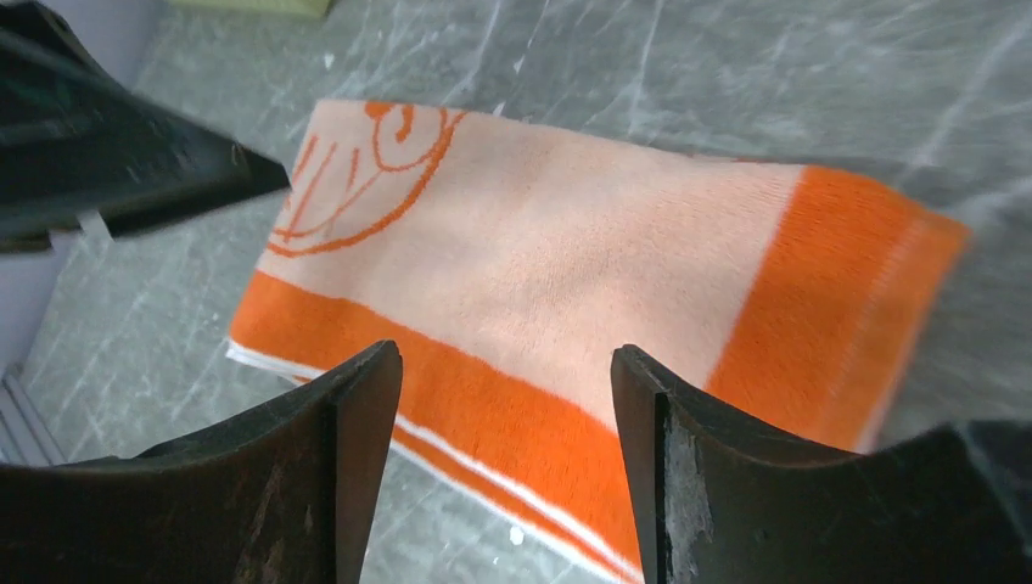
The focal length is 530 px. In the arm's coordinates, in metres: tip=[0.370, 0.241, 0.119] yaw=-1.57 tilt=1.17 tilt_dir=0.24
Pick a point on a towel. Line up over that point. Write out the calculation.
Towel: pixel (517, 246)
Where the gripper would land: (635, 379)
Offset right in the image: about -0.053 m
Offset up in the image: about 0.067 m
Image right, in the arm's axes = (cos(yaw), sin(yaw)) = (cos(-1.57), sin(-1.57)) = (0.001, -1.000)
Image up, in the arm's axes = (-sin(yaw), cos(yaw)) = (1.000, 0.001)
Move = offset right * image right + offset up * image up = -0.053 * (0.001, -1.000) + 0.067 * (1.000, 0.001) = (0.067, 0.053) m
New position = tip + move = (0.370, 0.241) + (0.067, 0.053) = (0.437, 0.294) m
Distance to move = sqrt(0.067^2 + 0.053^2) = 0.085 m
Lined up before the move (within 0.02 m)? 0.085 >= 0.02, so no
